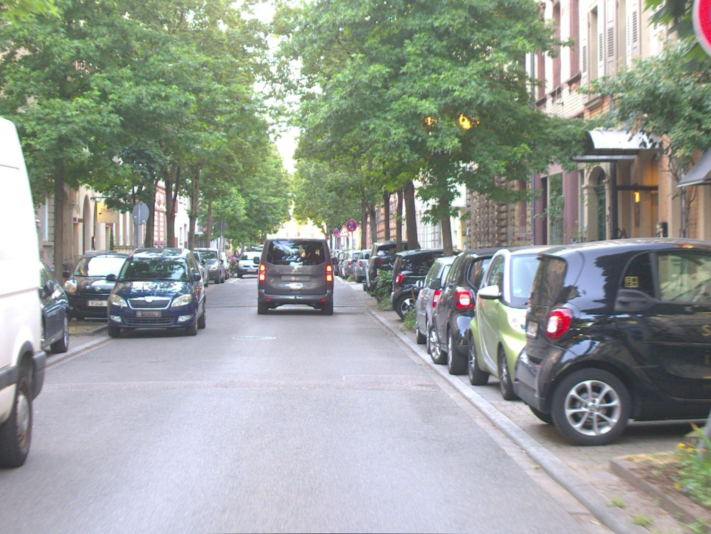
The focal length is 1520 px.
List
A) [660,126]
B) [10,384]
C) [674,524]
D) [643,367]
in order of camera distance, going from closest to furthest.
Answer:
[674,524] < [10,384] < [643,367] < [660,126]

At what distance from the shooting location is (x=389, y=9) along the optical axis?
89.4 ft

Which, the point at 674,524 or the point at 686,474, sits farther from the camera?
the point at 686,474

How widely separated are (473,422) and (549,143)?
52.8 feet

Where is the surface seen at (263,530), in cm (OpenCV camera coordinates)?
(-50, 144, 838)

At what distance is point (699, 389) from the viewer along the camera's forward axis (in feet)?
37.8

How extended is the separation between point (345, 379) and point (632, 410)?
280 inches

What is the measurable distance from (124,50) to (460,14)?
6.28 metres

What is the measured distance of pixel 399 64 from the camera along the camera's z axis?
2791cm

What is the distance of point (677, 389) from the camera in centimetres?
1142

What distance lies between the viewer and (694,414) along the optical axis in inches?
453

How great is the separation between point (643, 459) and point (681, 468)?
86cm

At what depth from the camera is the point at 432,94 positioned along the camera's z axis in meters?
27.1

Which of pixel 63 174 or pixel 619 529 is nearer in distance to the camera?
pixel 619 529

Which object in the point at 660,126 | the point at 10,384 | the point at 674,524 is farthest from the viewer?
the point at 660,126

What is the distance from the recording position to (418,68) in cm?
2714

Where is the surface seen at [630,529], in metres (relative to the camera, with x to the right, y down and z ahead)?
(1.52, 1.44, 8.47)

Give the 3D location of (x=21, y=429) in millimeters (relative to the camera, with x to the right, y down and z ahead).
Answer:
(-2245, 1084, 10218)

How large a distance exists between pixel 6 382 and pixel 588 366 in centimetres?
432

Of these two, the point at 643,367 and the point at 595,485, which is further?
the point at 643,367

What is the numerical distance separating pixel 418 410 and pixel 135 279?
46.3 ft

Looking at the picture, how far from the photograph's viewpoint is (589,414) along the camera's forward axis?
11.5 meters

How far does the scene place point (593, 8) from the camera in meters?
37.2
